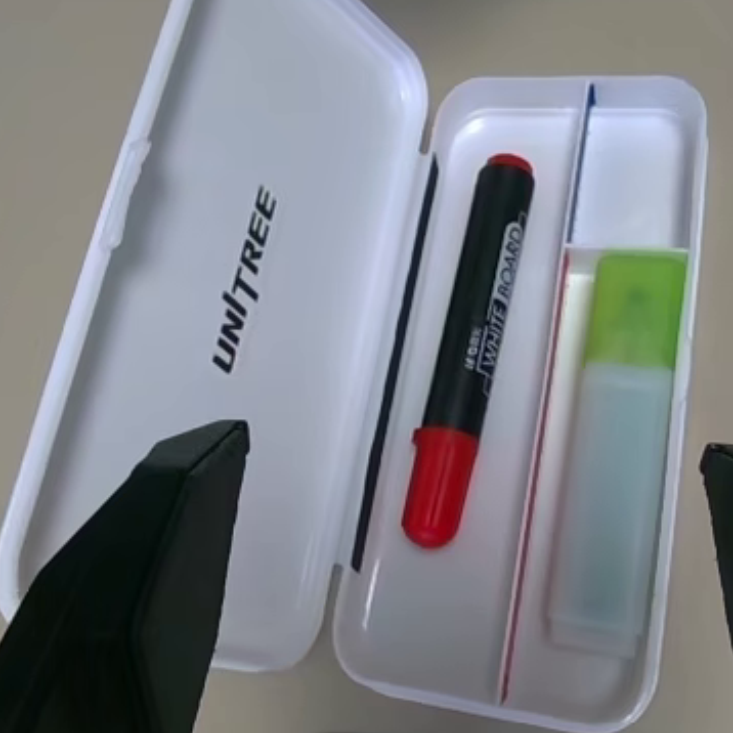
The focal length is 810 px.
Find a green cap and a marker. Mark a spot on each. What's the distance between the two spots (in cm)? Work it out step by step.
Green cap: pixel (641, 283), depth ≈ 23.6 cm
Marker: pixel (447, 439), depth ≈ 23.1 cm
Difference in the image plane ≈ 7.3 cm
Depth difference = 23.6 - 23.1 = 0.5 cm
Straight-line distance = √(difference in the image plane² + depth difference²) = √(7.3² + 0.5²) = 7.3 cm
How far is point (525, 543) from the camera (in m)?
0.226
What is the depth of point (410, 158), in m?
0.264
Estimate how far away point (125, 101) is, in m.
0.320
